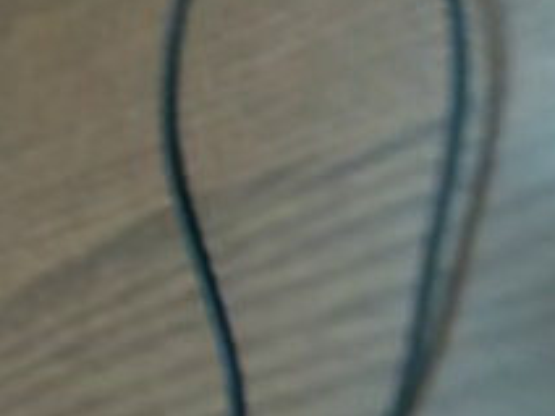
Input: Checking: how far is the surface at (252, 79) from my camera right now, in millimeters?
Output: 255 mm, roughly.
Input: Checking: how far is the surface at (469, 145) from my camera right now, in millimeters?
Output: 221 mm, roughly.
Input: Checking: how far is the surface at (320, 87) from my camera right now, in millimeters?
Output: 243 mm, roughly.
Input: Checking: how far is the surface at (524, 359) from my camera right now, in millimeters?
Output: 215 mm, roughly.
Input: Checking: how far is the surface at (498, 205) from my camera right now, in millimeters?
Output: 217 mm, roughly.
